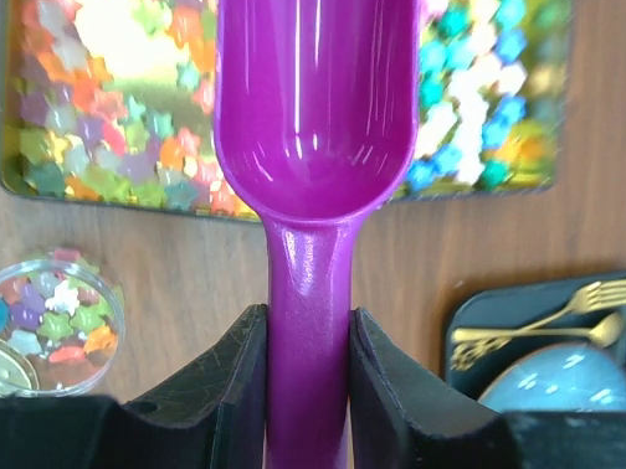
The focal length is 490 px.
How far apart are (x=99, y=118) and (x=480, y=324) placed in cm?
34.3

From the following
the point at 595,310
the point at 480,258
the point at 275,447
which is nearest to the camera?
the point at 275,447

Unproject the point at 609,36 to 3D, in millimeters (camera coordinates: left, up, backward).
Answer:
(-256, 171, -426)

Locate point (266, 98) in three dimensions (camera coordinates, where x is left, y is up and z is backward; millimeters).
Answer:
(12, 36, -131)

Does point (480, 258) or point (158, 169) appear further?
point (480, 258)

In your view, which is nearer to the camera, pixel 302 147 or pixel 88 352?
pixel 302 147

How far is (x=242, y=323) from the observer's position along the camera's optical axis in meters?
0.13

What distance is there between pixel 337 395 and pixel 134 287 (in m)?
0.26

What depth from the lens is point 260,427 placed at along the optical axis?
0.11 meters

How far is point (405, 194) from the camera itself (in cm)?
38.0

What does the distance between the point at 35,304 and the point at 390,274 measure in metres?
0.26

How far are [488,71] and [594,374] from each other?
0.30 metres

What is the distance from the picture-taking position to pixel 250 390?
3.66 inches

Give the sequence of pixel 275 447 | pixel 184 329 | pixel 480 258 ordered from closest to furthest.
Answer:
pixel 275 447
pixel 184 329
pixel 480 258

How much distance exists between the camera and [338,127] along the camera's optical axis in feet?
0.44

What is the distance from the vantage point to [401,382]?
0.283ft

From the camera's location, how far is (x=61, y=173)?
11.97 inches

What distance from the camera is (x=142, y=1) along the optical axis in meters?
0.31

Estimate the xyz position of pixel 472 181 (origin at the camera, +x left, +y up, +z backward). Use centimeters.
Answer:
(-12.5, 4.1, -38.6)

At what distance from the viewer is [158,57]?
0.32m

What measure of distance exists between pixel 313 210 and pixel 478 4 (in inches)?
12.56

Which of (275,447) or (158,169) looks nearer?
(275,447)

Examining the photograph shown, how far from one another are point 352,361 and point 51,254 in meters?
0.28
